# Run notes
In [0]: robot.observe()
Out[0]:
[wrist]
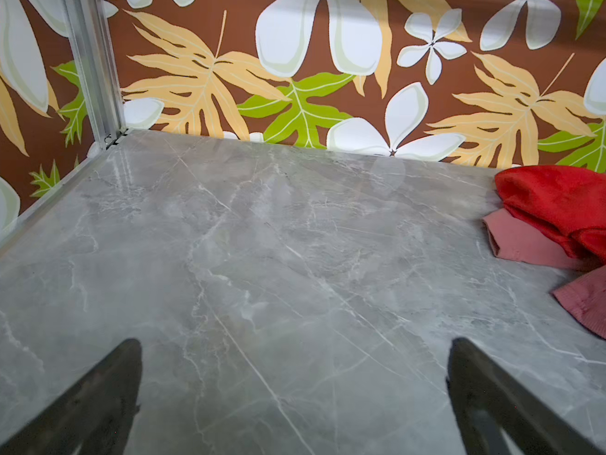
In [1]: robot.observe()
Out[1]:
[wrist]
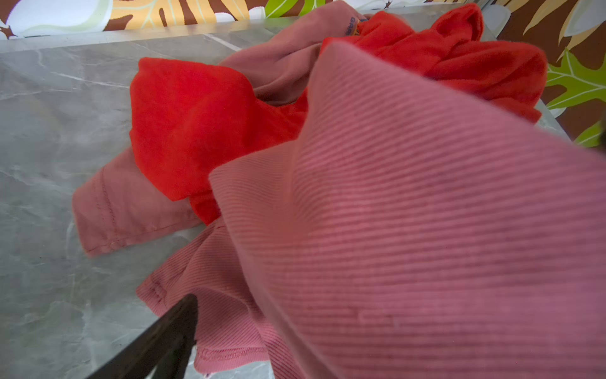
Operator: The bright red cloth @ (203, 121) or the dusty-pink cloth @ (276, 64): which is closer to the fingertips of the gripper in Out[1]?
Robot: the bright red cloth
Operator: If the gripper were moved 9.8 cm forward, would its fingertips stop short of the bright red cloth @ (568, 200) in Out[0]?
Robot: yes
